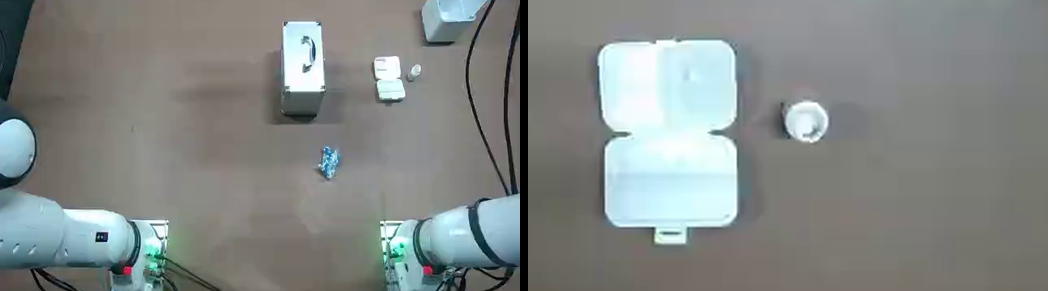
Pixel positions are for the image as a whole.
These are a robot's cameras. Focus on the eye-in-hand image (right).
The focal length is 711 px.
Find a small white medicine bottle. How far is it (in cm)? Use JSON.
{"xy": [805, 123], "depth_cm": 55.6}
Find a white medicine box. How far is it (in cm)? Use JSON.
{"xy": [670, 134], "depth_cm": 58.9}
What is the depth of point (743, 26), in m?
0.587
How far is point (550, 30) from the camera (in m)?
0.592
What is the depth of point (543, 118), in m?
0.604
